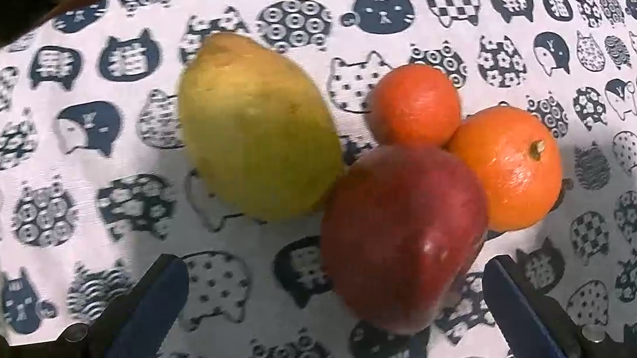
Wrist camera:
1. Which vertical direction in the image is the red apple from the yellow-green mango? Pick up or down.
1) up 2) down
2) down
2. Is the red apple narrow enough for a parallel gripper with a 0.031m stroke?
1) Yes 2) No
2) No
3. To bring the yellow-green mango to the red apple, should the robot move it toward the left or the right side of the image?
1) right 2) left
1) right
